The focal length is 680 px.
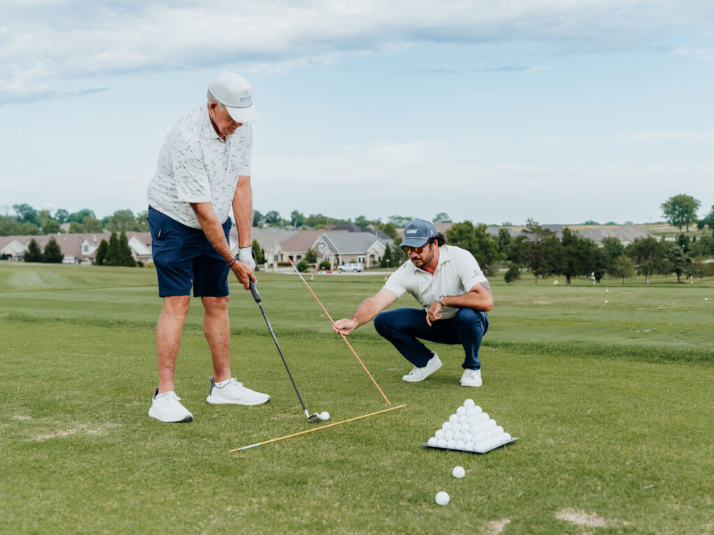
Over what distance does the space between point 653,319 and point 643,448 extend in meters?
9.23

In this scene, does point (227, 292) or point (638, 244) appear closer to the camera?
point (227, 292)

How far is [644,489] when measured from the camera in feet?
10.6

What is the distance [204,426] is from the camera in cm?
457

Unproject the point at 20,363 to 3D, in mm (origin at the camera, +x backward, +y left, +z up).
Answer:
(-7109, 3536, -1015)

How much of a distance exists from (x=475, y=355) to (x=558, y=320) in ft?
23.9

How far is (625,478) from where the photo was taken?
3398 mm

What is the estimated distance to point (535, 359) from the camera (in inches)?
312

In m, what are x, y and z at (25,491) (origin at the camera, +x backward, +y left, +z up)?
(-3.27, 1.60, -1.08)

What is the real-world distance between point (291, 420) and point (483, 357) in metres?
3.88

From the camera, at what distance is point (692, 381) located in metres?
6.21

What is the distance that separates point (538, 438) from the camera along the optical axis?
4.12 metres

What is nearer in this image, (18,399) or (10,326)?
(18,399)

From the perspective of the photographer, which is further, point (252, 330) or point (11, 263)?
point (11, 263)

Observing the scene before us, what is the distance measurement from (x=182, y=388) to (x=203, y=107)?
8.08ft

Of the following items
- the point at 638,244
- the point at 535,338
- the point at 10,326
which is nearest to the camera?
the point at 535,338

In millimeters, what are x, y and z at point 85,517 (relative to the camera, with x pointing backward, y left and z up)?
(-2965, 1190, -1099)

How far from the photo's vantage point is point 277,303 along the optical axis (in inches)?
732

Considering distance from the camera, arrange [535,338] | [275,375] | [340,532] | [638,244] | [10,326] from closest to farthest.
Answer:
[340,532]
[275,375]
[535,338]
[10,326]
[638,244]

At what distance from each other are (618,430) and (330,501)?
2.12 meters

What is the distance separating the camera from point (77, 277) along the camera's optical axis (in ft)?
131

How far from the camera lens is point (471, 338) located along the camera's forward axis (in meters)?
5.98

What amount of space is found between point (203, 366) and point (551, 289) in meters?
20.8
